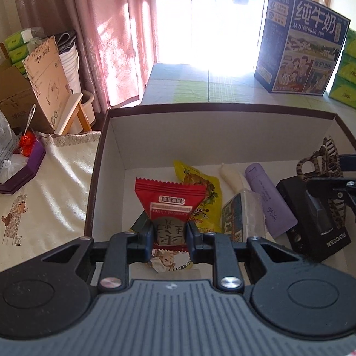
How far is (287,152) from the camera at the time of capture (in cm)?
30.6

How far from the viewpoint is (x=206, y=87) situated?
449mm

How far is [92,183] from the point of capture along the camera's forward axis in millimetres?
164

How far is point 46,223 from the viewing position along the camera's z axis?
1.746 feet

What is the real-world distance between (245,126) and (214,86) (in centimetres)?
25.2

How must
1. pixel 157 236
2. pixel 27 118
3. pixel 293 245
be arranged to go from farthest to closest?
pixel 27 118 > pixel 293 245 > pixel 157 236

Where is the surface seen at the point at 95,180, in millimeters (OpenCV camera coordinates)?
(-72, 2, 167)

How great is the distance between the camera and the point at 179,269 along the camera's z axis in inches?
8.89

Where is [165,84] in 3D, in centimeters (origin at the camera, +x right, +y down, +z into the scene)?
(-2.9, -22.3, 45.1)

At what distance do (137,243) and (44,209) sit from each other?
24.55 inches

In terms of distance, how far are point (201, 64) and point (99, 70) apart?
104.7 centimetres

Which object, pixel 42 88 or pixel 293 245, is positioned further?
pixel 42 88

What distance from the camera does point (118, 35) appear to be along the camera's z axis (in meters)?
1.087

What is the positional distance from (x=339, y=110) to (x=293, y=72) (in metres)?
0.206

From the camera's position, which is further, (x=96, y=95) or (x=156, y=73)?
(x=96, y=95)

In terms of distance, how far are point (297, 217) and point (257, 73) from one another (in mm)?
425

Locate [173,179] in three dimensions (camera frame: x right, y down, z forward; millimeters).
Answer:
(-7, 2, 299)

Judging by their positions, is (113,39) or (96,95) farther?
(96,95)

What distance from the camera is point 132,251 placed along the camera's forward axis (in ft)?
0.302

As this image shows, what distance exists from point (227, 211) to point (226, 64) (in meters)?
0.481

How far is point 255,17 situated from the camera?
3.530ft

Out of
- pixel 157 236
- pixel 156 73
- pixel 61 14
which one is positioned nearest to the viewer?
pixel 157 236

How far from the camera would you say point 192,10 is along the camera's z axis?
3.501 ft
